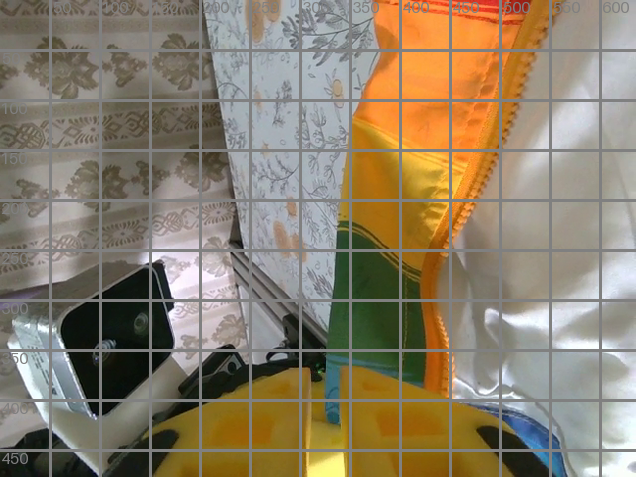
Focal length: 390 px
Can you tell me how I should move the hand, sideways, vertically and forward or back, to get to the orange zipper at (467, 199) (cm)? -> 6 cm right; 2 cm up; 8 cm forward
